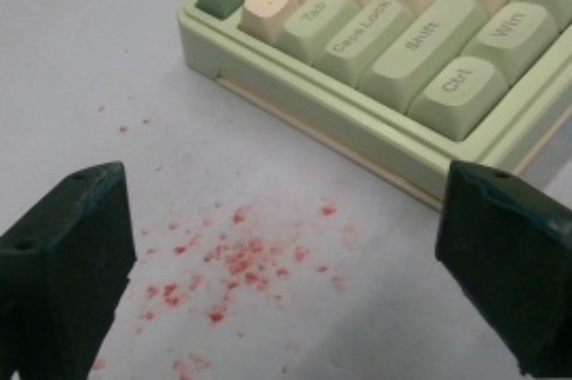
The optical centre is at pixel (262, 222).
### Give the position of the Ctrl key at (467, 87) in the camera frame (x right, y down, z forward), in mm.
(55, -36, 123)

